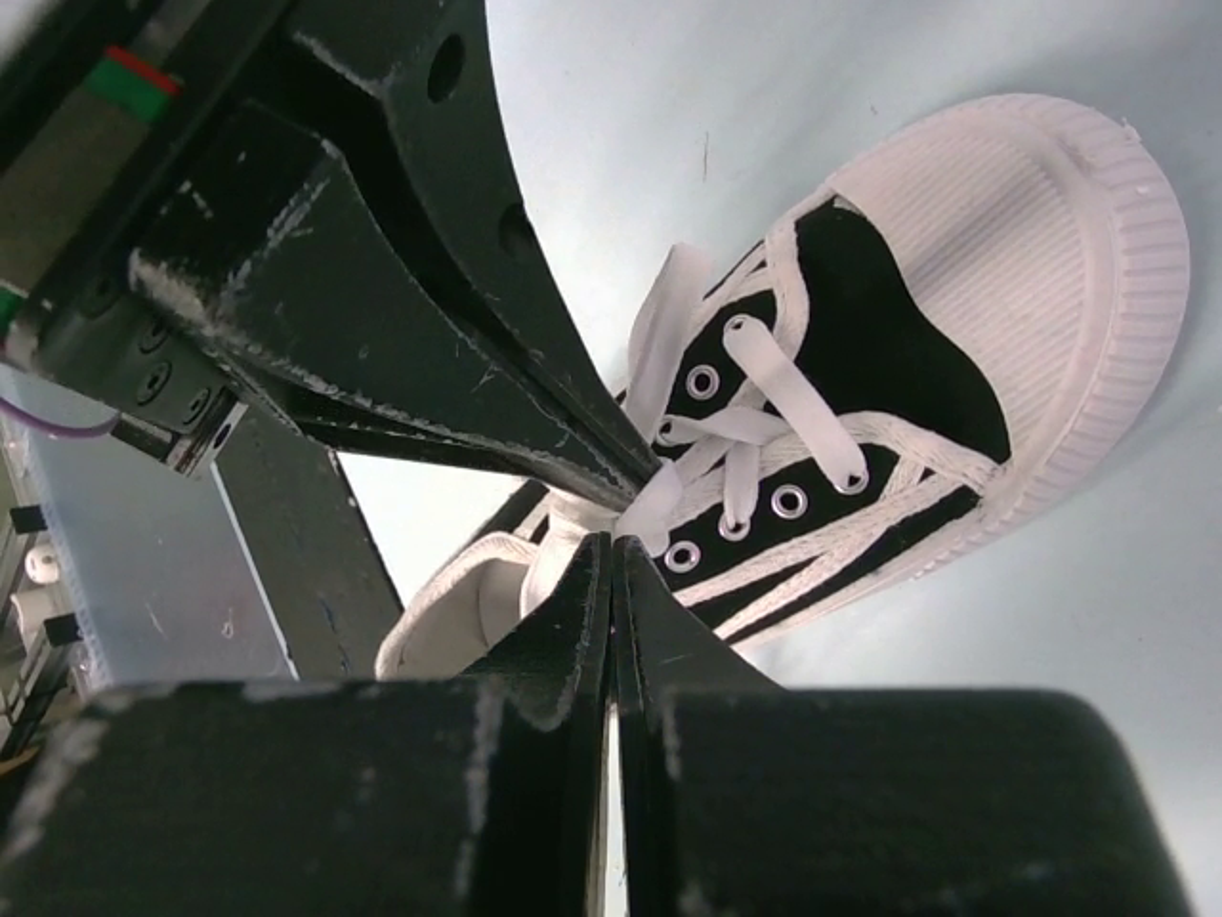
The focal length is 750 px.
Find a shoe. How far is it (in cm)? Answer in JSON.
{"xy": [944, 335], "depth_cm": 16.8}
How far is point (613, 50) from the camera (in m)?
0.257
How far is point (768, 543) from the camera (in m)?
0.186
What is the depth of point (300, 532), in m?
0.427
